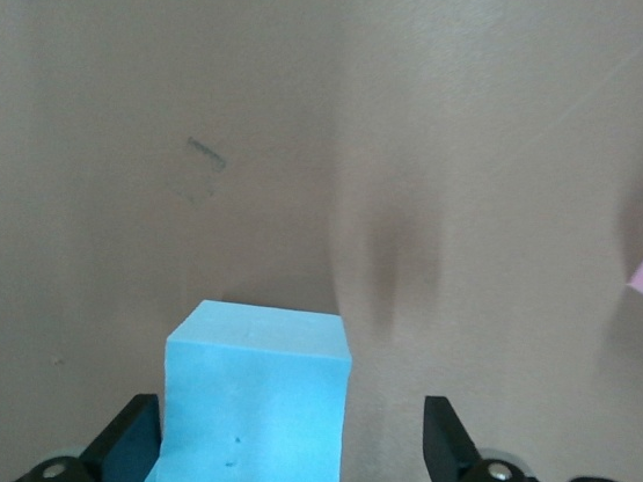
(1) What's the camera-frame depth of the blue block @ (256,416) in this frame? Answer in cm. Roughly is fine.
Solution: 14 cm
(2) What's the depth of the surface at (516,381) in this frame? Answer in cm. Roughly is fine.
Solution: 20 cm
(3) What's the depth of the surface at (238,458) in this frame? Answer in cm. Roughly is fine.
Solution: 14 cm
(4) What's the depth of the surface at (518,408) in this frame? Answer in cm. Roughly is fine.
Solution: 20 cm
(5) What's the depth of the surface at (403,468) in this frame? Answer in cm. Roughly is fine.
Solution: 20 cm
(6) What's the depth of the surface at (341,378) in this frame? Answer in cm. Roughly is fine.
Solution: 14 cm
